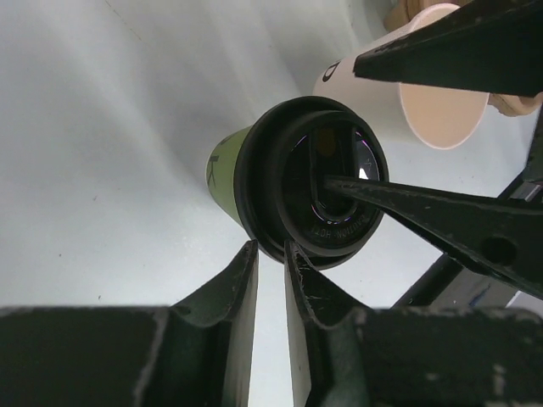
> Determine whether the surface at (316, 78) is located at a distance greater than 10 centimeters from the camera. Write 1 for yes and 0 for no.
1
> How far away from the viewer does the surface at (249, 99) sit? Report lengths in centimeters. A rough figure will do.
26 centimeters
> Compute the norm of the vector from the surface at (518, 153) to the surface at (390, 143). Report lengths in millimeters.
242 millimeters
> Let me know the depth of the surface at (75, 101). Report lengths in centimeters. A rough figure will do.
21 centimeters
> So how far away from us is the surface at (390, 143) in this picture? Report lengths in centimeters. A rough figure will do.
34 centimeters
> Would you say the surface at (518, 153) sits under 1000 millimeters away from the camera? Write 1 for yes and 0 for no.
1
